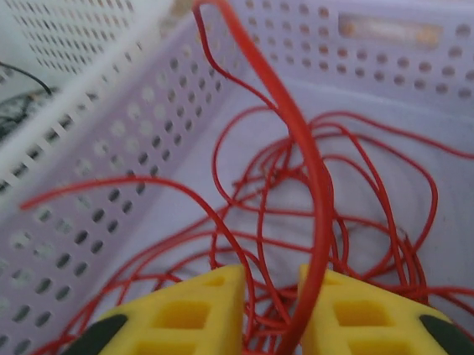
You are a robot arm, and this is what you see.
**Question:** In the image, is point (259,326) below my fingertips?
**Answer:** Yes

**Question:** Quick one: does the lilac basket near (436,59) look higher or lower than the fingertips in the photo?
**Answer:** Higher

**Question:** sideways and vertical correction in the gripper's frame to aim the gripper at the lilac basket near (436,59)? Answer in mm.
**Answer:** Right by 109 mm / up by 36 mm

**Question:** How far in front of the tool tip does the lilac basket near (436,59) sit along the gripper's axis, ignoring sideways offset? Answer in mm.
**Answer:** Around 155 mm

